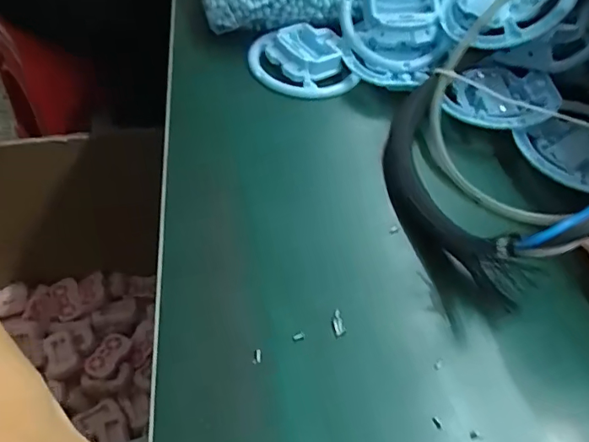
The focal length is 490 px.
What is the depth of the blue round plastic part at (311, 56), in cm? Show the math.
Edges: (254, 77), (360, 78)
Actual span ≈ 9.7 cm
Apparent span = sqrt((360 - 254)^2 + (78 - 77)^2) = 106 px
Depth = focal length * actual span / apparent span = 490 * 9.7 / 106 = 44.8 cm
